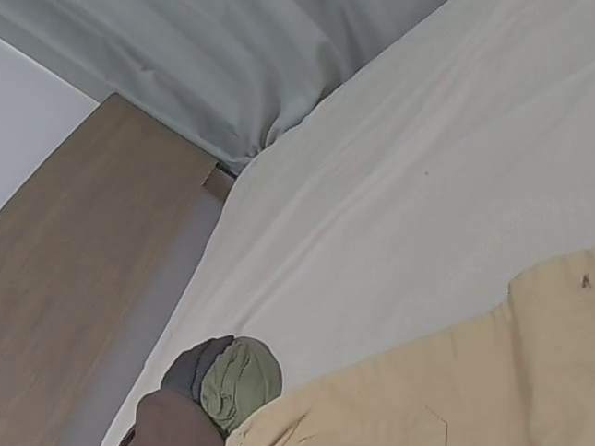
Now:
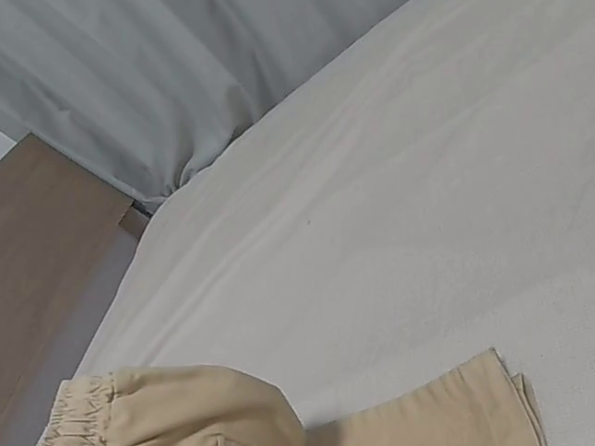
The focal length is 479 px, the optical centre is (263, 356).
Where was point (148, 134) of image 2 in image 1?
[234, 93]
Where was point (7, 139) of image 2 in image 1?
[91, 100]
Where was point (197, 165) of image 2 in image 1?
[285, 124]
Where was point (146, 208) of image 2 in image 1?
[231, 169]
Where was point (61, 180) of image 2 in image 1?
[146, 139]
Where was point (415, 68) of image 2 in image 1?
[527, 21]
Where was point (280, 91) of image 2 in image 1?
[372, 48]
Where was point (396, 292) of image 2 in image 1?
[539, 238]
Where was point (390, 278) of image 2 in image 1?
[530, 225]
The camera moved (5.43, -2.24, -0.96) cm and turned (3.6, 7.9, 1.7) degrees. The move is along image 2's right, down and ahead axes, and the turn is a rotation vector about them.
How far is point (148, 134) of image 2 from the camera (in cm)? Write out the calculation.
In image 1: (234, 93)
Lens distortion: too large to triangulate
Depth by eye ≈ 128.1 cm
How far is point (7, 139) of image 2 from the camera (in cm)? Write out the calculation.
In image 1: (91, 100)
Lens distortion: too large to triangulate
Depth by eye ≈ 130.0 cm
